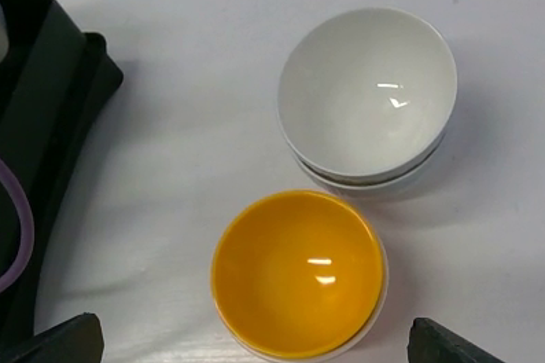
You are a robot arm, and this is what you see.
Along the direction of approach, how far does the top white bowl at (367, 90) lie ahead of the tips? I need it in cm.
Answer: 24.5 cm
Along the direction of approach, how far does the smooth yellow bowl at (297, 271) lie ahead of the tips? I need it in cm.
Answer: 15.9 cm
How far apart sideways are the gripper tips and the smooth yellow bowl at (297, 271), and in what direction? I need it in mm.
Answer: 23 mm to the right
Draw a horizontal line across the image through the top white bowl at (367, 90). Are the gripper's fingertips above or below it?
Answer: below
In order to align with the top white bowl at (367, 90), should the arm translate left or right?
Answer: right
